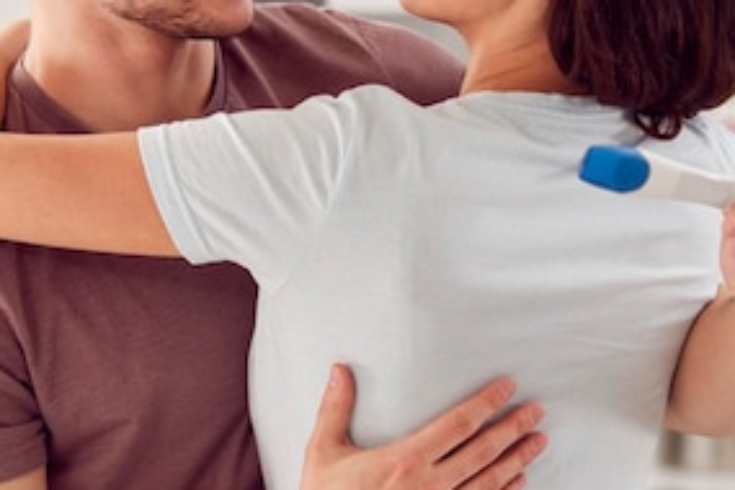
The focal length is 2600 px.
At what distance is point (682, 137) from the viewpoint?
1.70 m

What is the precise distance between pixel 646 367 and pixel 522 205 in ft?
0.53

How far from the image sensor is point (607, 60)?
1.63 meters

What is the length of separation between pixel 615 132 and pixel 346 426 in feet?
0.83

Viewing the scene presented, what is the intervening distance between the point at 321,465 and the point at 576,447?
167 mm

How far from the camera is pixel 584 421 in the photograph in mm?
1664

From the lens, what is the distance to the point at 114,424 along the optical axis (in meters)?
1.78

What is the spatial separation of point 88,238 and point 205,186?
10 centimetres

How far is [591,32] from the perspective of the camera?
1.63 meters

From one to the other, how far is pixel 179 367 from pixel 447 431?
0.85ft

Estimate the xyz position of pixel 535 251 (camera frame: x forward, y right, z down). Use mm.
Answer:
(1595, 103, 4)

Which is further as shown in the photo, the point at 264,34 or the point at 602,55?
the point at 264,34

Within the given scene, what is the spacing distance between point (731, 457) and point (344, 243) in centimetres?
241

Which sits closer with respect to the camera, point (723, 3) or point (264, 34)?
point (723, 3)

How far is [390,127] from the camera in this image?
1587mm

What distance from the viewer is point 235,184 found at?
1571mm

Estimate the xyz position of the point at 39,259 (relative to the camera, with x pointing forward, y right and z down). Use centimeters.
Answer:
(177, -22, 1)

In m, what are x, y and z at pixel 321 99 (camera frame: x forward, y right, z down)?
(1.62, -0.03, -0.09)

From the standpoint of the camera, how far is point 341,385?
1.61 meters

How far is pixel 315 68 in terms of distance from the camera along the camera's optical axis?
79.4 inches
